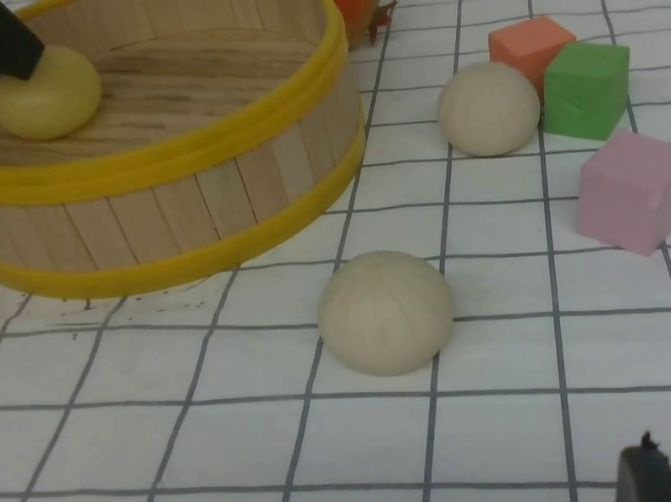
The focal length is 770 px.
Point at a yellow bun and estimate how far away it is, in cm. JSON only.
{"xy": [44, 106], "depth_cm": 39.4}
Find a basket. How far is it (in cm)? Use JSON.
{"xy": [112, 212], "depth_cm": 32.2}
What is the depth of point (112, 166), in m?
0.31
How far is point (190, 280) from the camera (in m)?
0.35
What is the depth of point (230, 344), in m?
0.32
